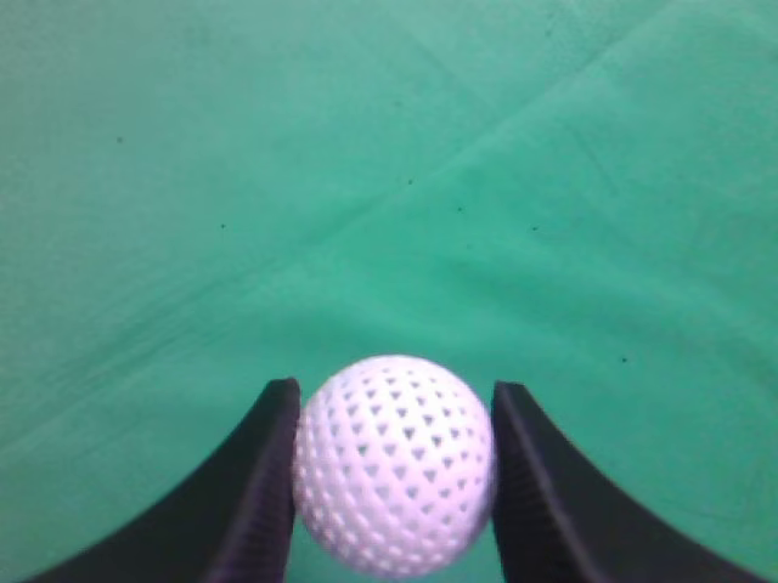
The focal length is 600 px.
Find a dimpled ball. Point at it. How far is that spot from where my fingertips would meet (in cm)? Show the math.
Where the fingertips would meet: at (400, 428), depth ≈ 12.0 cm
Dimpled ball: at (393, 467), depth ≈ 9.4 cm
Forward = object depth − fingertip depth = 9.4 − 12.0 = -2.6 cm
Right of the fingertips ≈ -0.2 cm
Down from the fingertips ≈ -0.1 cm
Total distance = √(forward² + right² + down²) = √((-2.6)² + (-0.2)² + (-0.1)²) = 2.6 cm
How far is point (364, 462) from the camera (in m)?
0.10
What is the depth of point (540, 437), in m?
0.09
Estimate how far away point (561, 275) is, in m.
0.24
